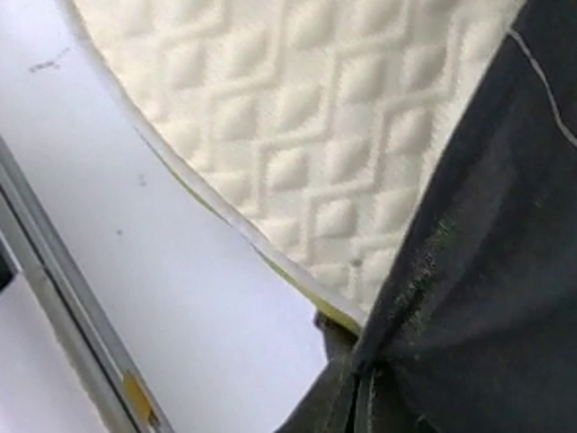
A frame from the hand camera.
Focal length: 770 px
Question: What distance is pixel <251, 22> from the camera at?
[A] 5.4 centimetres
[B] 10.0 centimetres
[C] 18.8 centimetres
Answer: [C] 18.8 centimetres

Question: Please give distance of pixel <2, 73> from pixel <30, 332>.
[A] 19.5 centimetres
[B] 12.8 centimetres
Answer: [A] 19.5 centimetres

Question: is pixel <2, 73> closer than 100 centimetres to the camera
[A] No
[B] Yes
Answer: [B] Yes

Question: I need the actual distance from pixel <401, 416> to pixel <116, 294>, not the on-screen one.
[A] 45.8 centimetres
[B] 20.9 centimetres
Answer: [A] 45.8 centimetres

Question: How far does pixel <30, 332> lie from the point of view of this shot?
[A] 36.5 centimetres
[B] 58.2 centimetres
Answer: [B] 58.2 centimetres

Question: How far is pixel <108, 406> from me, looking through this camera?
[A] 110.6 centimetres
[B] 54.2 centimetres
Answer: [B] 54.2 centimetres

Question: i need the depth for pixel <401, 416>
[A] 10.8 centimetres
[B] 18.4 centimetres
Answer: [A] 10.8 centimetres

